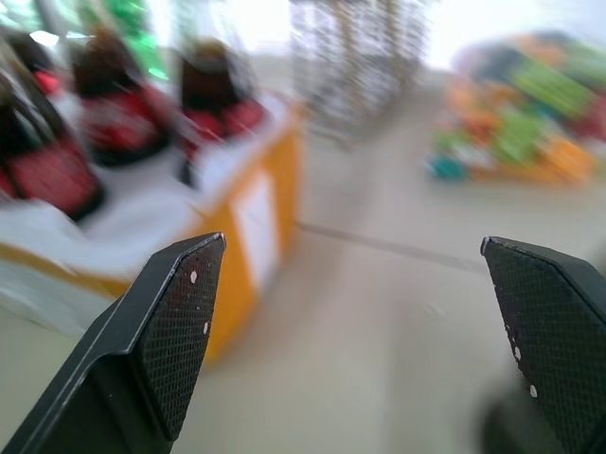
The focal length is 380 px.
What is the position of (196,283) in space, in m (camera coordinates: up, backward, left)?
(-0.012, -0.081, 0.022)

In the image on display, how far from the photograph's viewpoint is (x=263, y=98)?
0.736 ft

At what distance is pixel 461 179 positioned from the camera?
0.34 meters

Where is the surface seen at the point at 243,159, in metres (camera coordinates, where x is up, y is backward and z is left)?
(0.035, -0.196, 0.029)

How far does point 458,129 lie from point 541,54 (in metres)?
0.11

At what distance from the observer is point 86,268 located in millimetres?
145

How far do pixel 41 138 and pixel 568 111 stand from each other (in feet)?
1.26

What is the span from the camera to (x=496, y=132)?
31.7cm

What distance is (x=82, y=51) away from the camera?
220mm

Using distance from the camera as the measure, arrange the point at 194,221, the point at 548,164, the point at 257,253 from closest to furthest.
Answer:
the point at 194,221 < the point at 257,253 < the point at 548,164

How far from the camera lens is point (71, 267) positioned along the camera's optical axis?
0.482 ft

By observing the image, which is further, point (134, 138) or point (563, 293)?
point (134, 138)

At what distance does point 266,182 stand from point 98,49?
13.0cm

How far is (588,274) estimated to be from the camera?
69mm

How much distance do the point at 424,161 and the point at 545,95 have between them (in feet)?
0.37

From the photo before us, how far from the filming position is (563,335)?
0.224 ft

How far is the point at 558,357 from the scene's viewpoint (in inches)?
2.76

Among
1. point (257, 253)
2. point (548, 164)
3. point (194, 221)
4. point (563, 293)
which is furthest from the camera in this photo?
point (548, 164)

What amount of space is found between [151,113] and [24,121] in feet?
0.25

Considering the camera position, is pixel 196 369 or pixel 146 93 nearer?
pixel 196 369

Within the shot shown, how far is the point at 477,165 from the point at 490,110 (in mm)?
51

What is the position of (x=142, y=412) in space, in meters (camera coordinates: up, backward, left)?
(-0.032, -0.063, 0.026)

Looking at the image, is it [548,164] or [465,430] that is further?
[548,164]
